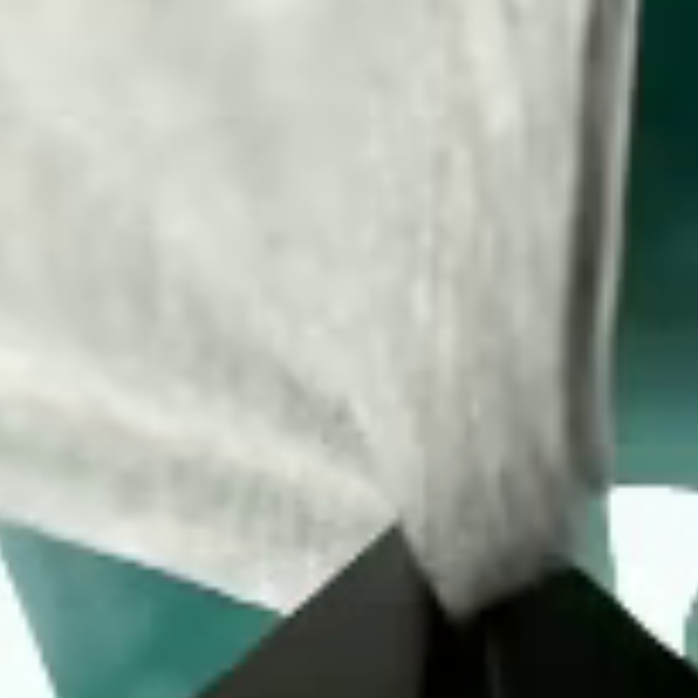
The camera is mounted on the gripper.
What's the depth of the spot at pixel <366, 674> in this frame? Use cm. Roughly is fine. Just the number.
12

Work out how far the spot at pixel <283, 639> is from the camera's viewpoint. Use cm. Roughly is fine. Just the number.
13

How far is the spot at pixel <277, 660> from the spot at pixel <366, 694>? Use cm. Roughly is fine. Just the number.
1

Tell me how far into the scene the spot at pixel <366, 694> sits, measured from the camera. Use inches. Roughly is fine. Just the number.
5

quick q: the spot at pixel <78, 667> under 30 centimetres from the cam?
Yes

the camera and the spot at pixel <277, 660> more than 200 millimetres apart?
No

